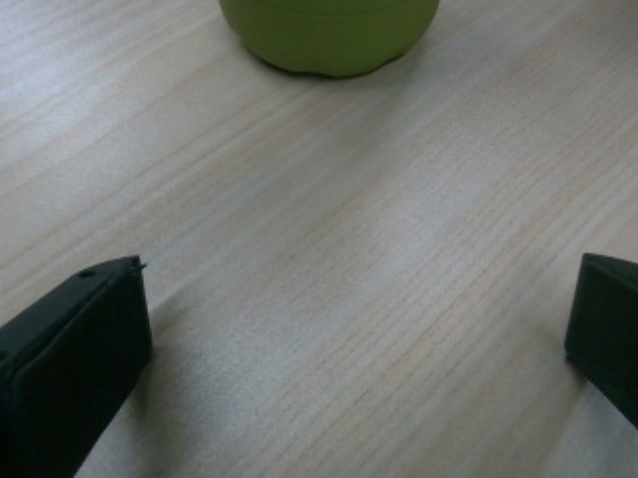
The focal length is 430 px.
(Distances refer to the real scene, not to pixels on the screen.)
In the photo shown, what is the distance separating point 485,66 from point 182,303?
0.116m

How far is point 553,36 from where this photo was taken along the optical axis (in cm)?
14.4

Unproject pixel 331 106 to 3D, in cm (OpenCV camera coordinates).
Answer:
(0.4, -4.0, 12.9)

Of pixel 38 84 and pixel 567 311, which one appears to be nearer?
pixel 567 311

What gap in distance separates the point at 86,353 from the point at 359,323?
0.185 feet

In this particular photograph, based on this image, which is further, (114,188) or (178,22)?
(178,22)

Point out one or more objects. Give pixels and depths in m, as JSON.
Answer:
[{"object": "green bottle", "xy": [329, 34], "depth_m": 0.116}]

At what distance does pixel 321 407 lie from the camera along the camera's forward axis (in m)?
0.091

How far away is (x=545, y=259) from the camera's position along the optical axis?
107 mm

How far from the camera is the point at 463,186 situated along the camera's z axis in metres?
0.116

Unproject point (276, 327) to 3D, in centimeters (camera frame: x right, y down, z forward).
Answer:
(-1.0, 2.0, 9.9)

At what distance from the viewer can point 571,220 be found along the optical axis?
0.112m

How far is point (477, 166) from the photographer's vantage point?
0.391ft

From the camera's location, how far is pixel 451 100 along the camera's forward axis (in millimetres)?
130

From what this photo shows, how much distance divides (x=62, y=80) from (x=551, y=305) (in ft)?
0.501

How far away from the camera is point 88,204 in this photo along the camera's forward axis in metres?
0.113

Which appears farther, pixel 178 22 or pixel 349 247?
pixel 178 22

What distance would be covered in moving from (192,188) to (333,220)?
0.039 meters
